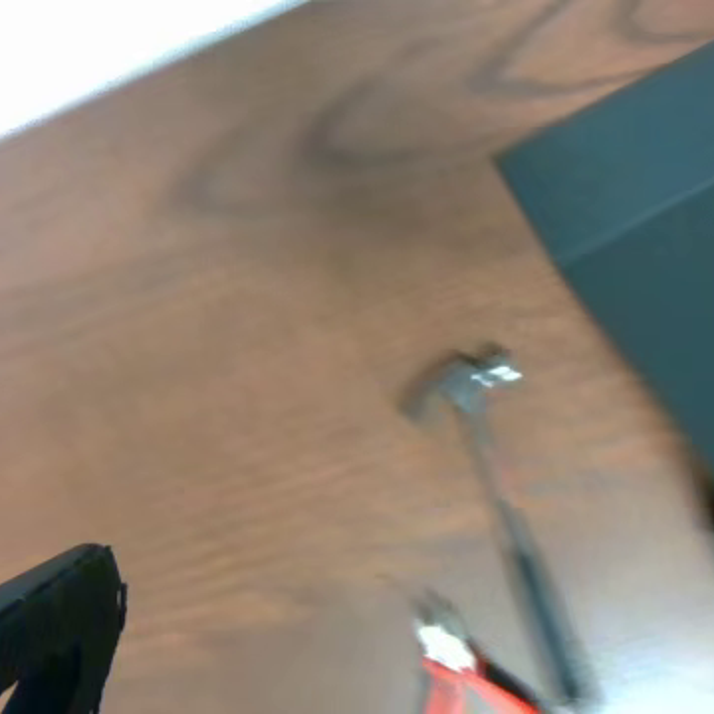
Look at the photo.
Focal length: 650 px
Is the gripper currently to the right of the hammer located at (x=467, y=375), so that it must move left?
no
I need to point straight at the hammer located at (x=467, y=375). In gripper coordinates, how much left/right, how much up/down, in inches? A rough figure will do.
The gripper should go 1 in right and 4 in down.
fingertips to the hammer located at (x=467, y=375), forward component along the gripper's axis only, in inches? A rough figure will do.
The hammer located at (x=467, y=375): 10 in.
